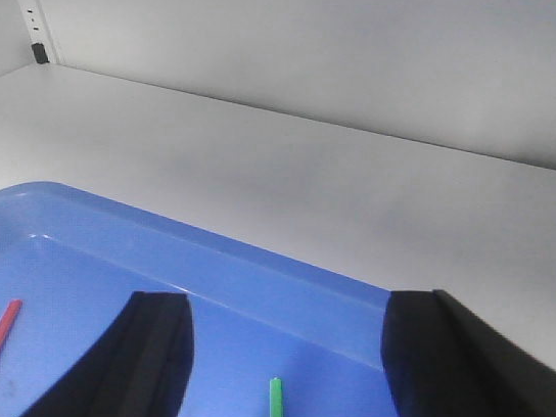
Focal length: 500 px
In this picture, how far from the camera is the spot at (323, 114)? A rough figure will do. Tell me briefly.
46 cm or so.
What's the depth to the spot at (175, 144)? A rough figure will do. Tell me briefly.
44 cm from the camera.
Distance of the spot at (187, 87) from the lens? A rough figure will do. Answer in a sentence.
That's 53 cm.
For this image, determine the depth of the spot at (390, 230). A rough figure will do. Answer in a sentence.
It's roughly 33 cm from the lens.
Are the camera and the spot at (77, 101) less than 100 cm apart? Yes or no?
Yes.
